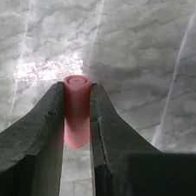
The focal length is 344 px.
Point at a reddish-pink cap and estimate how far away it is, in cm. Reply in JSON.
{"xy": [76, 122], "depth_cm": 14.3}
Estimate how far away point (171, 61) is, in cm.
15.2
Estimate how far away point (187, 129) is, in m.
0.159
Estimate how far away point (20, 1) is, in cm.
16.5
